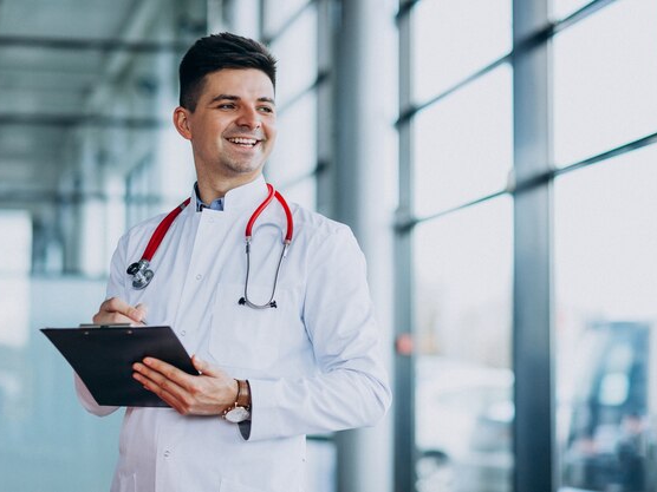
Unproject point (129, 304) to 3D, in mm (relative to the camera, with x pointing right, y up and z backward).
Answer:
(-357, -106, -2007)

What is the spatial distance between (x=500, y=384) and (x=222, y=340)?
3.27m

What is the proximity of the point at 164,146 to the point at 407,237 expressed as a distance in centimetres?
156

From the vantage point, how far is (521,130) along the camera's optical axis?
4.39m

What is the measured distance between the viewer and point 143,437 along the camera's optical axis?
1969 mm

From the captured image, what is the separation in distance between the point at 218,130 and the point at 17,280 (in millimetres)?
4275

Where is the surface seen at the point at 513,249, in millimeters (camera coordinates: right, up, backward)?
(736, -14, -4463)

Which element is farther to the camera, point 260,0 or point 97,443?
point 260,0

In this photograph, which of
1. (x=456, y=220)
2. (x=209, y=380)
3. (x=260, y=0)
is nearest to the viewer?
(x=209, y=380)

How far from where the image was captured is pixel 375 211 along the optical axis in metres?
5.82

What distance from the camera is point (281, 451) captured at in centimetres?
194

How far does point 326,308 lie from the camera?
1.96 m

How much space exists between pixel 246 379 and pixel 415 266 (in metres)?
3.94

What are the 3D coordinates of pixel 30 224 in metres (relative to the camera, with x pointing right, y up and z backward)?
(-1.66, 0.12, -6.21)

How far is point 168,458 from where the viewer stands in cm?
192

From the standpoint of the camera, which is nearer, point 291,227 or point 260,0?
point 291,227

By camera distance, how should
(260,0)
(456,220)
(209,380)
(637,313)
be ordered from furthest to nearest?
(260,0) → (456,220) → (637,313) → (209,380)

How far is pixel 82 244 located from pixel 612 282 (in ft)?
10.4

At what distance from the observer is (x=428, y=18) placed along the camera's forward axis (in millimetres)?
5563

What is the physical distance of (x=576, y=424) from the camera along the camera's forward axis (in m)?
4.67

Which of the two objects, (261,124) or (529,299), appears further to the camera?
(529,299)

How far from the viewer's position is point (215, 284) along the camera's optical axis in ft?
6.68

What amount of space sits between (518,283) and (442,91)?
1.30 metres
